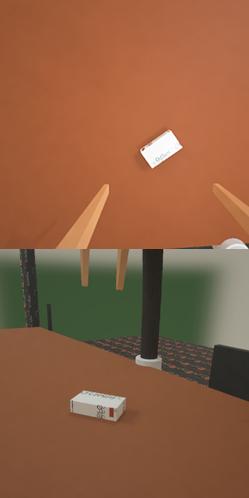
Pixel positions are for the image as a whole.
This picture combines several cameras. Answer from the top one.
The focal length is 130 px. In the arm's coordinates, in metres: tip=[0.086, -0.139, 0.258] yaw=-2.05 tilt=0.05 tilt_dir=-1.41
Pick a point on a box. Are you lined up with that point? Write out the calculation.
Box: pixel (161, 148)
Where the gripper would land: (145, 140)
Offset right in the image ≈ 0.039 m
Offset up in the image ≈ -0.018 m
Image right, in the arm's axes = (cos(yaw), sin(yaw)) = (cos(-2.05), sin(-2.05)) = (-0.461, -0.887)
Image up, in the arm's axes = (-sin(yaw), cos(yaw)) = (0.887, -0.461)
Move = offset right × image right + offset up × image up = 0.039 × (-0.461, -0.887) + (-0.018) × (0.887, -0.461) = (-0.034, -0.026) m
Goal = tip + move = (0.086, -0.139) + (-0.034, -0.026) = (0.052, -0.165) m
Distance to move = √((-0.034)² + (-0.026)²) = 0.043 m
Lined up (within 0.02 m)? 0.043 ≥ 0.02, so no
